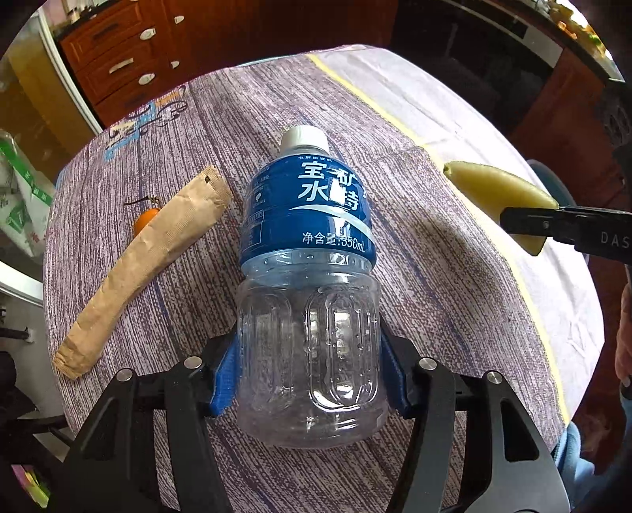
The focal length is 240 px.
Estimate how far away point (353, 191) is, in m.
0.104
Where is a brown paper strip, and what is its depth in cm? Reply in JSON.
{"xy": [200, 202], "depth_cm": 14.5}
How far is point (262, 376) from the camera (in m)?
0.079
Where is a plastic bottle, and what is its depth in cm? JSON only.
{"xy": [308, 298], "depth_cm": 8.5}
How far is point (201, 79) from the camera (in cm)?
23.4
